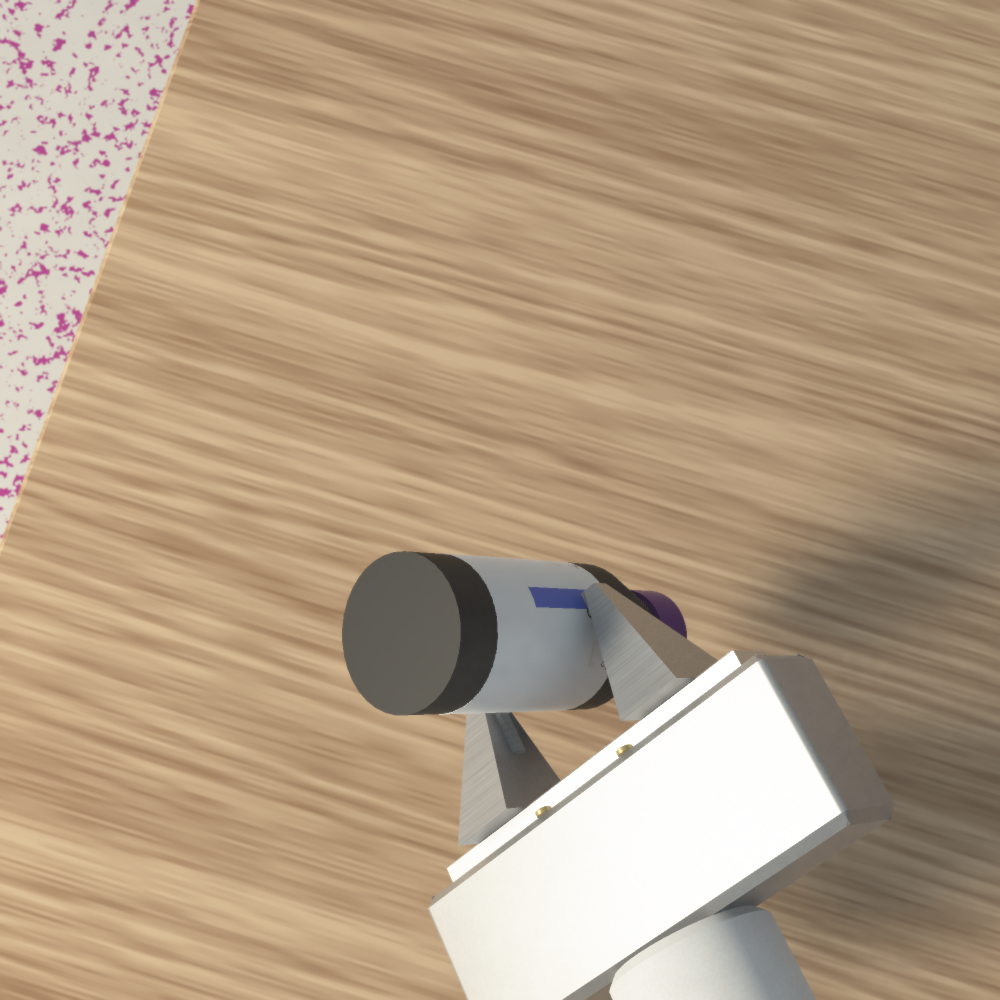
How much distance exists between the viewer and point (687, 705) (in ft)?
1.544

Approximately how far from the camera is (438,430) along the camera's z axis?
2.018 feet

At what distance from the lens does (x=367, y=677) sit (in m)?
0.484

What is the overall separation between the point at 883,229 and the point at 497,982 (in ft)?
0.986

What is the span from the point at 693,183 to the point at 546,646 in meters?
0.218

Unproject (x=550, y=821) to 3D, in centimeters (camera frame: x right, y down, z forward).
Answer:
(1.4, 9.0, 49.5)

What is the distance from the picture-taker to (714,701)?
46.2cm

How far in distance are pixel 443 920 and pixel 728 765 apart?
111 millimetres

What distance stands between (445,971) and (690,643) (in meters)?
0.161

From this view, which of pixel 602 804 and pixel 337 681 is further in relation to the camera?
pixel 337 681

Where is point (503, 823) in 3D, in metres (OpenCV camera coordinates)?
(0.001, 0.094, 0.513)

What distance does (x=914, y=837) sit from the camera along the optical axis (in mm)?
592

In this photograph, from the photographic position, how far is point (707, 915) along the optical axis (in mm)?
461

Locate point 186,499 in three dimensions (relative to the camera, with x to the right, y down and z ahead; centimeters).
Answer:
(-10.8, 0.0, 61.0)

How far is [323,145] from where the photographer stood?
2.079ft

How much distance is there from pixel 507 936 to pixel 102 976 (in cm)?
15.8

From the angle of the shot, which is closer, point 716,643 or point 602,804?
point 602,804

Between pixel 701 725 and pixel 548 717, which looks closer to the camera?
pixel 701 725

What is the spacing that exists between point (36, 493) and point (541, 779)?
211mm

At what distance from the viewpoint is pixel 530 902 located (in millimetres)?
497

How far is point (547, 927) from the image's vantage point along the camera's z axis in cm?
49.3
